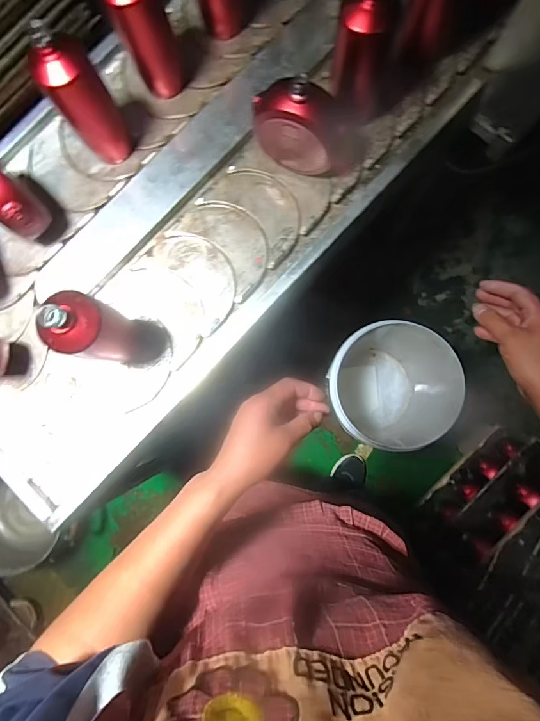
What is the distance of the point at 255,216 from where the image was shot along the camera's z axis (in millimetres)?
647

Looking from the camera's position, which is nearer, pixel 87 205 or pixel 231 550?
pixel 231 550

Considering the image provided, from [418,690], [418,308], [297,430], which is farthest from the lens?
[418,308]

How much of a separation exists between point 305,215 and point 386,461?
3.455ft

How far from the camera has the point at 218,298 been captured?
637mm

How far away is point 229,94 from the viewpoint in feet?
2.16

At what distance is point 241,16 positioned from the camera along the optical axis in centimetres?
65.9

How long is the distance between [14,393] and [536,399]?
0.73 metres

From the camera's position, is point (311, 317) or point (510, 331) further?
point (311, 317)

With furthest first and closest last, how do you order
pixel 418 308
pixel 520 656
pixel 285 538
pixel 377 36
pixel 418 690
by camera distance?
1. pixel 418 308
2. pixel 520 656
3. pixel 377 36
4. pixel 285 538
5. pixel 418 690

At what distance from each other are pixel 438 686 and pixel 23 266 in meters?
0.75

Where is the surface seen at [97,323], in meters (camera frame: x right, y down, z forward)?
(-0.211, -0.045, 0.474)

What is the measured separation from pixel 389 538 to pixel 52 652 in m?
0.37

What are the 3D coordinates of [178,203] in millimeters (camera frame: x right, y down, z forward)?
(-154, -264, 653)

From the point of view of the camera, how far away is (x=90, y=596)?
1.034 feet

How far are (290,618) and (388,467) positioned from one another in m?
1.25

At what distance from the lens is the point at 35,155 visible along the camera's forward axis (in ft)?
2.22

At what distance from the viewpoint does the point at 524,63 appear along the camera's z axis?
0.57m

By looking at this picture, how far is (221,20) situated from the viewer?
0.65 m

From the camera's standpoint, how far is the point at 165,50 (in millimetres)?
605

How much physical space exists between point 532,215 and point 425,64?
902mm

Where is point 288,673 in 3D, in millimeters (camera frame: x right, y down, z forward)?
(10, 171, 212)
